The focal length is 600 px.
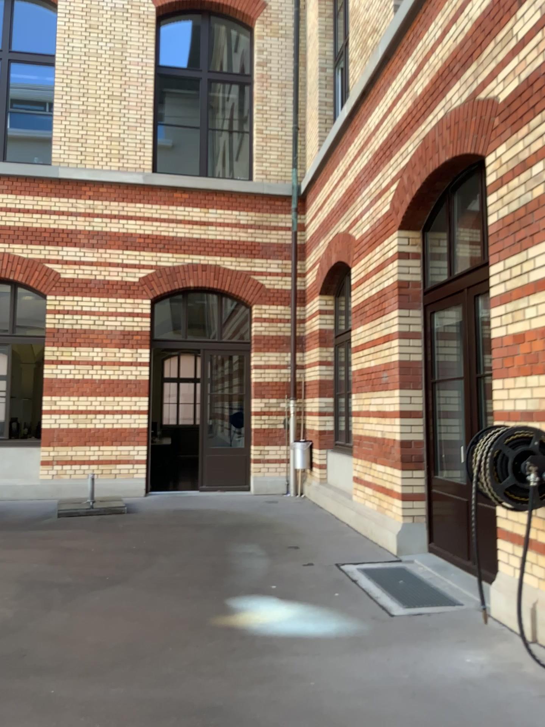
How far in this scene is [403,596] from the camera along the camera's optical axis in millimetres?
4305

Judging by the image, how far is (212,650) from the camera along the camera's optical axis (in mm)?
3426

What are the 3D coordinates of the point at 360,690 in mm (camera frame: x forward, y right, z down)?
(2928, 422, 1597)

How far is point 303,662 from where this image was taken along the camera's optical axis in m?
3.25

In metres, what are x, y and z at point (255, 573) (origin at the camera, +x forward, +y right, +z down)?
(4.90, -0.15, 1.73)

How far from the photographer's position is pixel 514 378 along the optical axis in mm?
3947

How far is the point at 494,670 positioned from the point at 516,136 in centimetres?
314

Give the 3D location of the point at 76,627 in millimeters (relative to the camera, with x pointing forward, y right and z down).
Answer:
(3791, -1240, 1675)

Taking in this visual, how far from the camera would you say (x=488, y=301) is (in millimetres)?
4168

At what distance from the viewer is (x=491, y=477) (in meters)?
3.27

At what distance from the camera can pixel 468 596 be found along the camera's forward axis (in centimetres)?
429

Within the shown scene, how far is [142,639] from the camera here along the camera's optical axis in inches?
142

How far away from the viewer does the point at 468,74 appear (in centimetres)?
455

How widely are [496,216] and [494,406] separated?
1.29 meters
